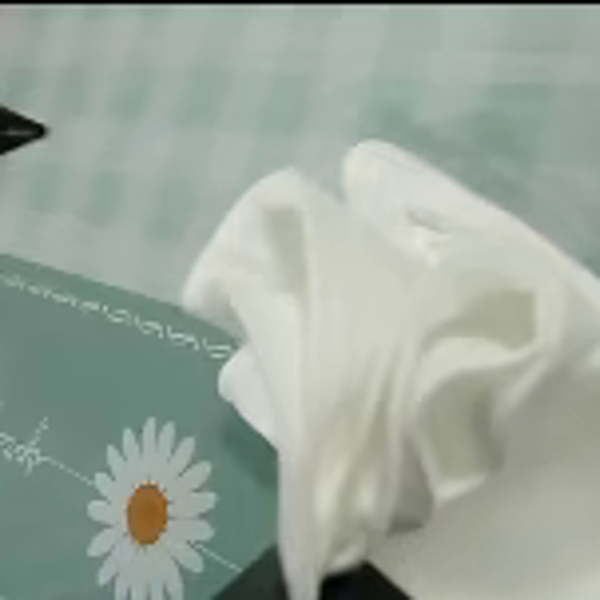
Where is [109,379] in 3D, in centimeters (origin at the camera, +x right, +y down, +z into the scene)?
(-12.9, 5.4, 61.5)

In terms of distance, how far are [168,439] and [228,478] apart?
0.059 meters

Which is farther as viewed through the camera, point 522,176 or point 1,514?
point 1,514

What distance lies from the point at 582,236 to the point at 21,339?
0.442m

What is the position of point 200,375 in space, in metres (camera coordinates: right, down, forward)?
(-0.061, 0.047, 0.559)

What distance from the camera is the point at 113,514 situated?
583 millimetres

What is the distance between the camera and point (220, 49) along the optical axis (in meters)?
0.617

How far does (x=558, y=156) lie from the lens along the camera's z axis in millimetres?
438

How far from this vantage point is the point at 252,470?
1.685 ft

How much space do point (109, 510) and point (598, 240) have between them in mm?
351

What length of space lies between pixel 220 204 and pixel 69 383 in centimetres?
17.5

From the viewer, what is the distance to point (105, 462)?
0.599 metres

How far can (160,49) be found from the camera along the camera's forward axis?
2.172 feet

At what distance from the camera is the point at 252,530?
0.503 m

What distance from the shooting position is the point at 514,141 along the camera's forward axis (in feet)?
1.497

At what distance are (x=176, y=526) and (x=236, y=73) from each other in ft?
0.952

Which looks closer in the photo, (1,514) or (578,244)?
(578,244)

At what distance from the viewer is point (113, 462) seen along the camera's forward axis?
59.4 cm

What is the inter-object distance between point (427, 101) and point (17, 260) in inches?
14.79

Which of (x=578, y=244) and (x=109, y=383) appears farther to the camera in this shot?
(x=109, y=383)

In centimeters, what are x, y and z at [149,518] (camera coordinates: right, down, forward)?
(-9.5, 13.7, 56.0)
